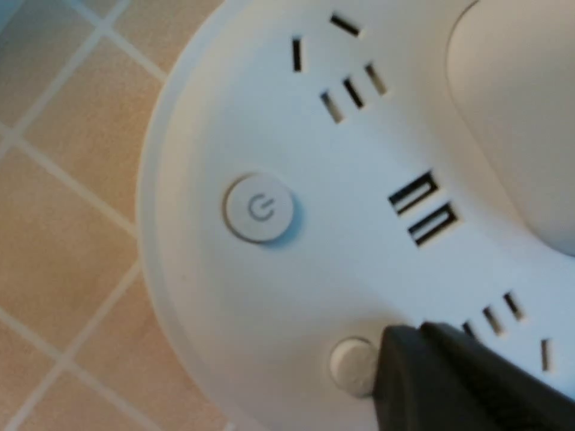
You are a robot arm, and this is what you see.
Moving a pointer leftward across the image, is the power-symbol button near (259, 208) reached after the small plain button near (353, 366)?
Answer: Yes
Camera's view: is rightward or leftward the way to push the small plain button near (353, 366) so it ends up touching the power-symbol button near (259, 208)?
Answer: Leftward
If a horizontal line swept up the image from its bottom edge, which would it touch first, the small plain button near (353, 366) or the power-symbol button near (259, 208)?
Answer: The small plain button
